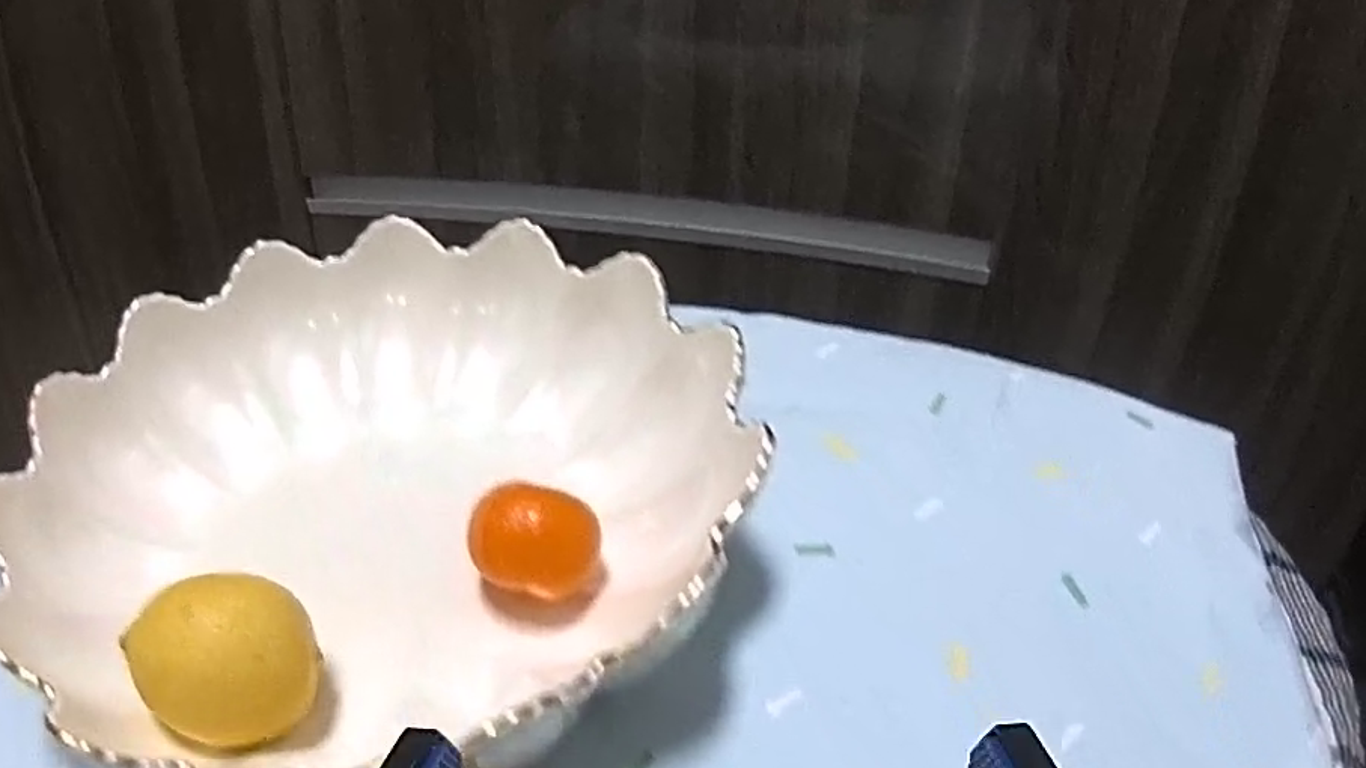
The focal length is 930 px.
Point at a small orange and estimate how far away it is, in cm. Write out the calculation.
Position in the image: (533, 536)
Edges: (471, 523), (600, 559)
Span in the image = √((600 - 471)² + (559 - 523)²) = 134 px
True span ≈ 4.5 cm
Distance from the camera = focal length · true span / span in the image = 930 · 4.5 / 134 = 31.2 cm
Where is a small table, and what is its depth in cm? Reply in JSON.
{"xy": [1079, 601], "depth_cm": 33.3}
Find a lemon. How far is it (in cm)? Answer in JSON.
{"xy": [223, 658], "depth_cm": 23.7}
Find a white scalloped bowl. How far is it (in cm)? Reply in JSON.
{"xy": [247, 422], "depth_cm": 36.8}
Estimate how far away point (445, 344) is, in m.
0.40
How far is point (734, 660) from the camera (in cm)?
31.2
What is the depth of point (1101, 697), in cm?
29.8
